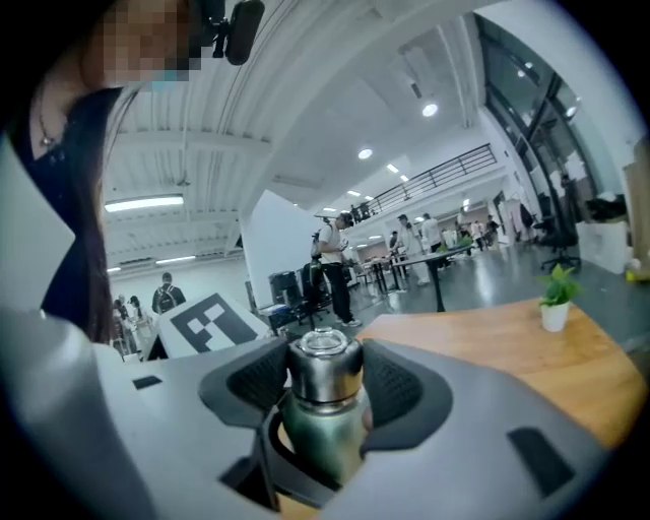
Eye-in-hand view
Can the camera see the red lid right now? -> no
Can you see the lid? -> yes
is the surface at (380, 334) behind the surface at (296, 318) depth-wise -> no
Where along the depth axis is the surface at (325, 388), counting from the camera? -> about 0.073 m
